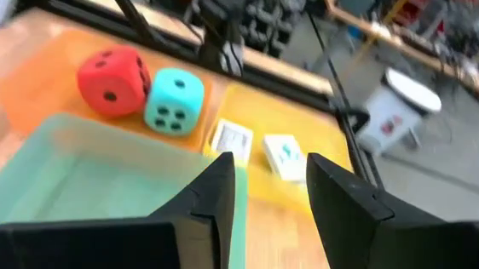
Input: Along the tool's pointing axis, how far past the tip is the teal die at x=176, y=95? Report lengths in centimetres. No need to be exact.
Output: 29
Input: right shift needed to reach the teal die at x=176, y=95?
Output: no
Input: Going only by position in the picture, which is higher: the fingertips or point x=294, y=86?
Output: point x=294, y=86
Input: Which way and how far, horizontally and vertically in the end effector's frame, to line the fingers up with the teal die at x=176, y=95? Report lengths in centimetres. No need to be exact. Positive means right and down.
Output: -11, 5
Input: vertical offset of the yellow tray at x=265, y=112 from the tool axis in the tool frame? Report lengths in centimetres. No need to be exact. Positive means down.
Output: 13
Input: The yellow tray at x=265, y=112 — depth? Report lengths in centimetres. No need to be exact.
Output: 56
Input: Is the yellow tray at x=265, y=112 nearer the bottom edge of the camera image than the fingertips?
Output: no
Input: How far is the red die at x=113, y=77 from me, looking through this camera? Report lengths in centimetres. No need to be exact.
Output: 37
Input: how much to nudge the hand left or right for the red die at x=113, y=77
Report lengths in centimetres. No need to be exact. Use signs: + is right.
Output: -19
